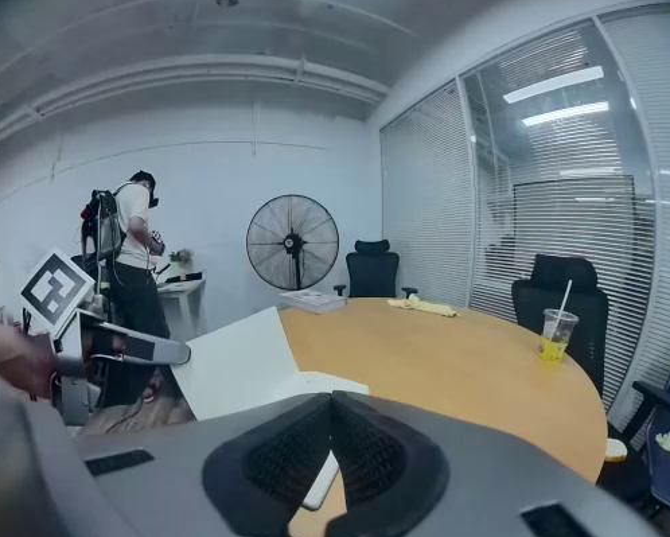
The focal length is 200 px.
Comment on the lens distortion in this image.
The image has a wide-angle, fisheye look, with straight lines bending noticeably near the edges.
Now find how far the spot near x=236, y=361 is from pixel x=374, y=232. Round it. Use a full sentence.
The distance separating pixel x=374, y=232 and the spot near x=236, y=361 is roughly 217 cm.
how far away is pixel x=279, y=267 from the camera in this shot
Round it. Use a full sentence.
Pixel x=279, y=267 lies at roughly 168 cm from the camera.
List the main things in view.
Table, office chairs, fan, person, plastic cup with straw, window blinds, gripper, black-and-white marker
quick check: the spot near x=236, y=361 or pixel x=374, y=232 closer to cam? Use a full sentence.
Out of the spot near x=236, y=361 and pixel x=374, y=232, closest to the camera is the spot near x=236, y=361.
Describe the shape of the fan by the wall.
The fan has a round, circular cage.
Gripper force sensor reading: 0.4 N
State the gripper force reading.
0.4 N
